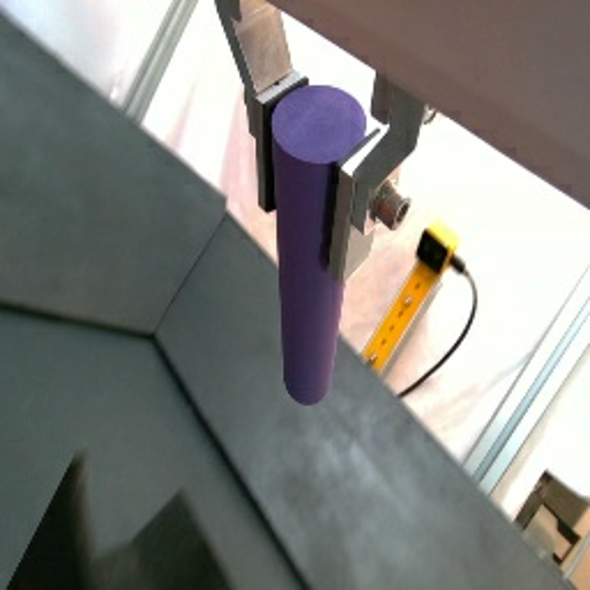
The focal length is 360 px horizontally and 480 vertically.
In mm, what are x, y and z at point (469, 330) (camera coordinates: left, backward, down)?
(-247, -489, 34)

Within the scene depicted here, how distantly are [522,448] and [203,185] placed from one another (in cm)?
52.3

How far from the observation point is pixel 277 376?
454mm

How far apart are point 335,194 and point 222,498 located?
11.99 inches

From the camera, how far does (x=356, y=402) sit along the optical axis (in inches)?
17.53

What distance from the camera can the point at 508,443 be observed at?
443 millimetres

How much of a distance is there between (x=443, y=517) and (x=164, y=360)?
353mm

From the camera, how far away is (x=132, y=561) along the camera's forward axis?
0.236 m

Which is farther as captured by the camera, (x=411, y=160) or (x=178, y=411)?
(x=411, y=160)

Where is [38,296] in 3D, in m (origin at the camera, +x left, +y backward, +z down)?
(0.243, -0.347, -0.001)

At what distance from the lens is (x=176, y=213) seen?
0.519 meters

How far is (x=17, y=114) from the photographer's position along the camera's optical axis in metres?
0.341

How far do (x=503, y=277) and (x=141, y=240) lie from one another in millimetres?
499

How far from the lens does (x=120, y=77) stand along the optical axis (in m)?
0.923

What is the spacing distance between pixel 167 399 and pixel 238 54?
1.141ft

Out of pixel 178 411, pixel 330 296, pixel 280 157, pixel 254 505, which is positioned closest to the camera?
pixel 280 157

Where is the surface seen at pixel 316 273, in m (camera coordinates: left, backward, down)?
(-0.011, -0.142, -0.007)

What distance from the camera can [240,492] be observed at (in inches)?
15.06

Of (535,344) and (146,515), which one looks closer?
(146,515)

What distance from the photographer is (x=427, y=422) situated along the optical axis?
20.73 inches

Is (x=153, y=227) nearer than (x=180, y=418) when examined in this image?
No

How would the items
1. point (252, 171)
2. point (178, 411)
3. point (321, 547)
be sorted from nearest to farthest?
point (321, 547)
point (178, 411)
point (252, 171)

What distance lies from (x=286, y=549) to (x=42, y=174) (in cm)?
37.0
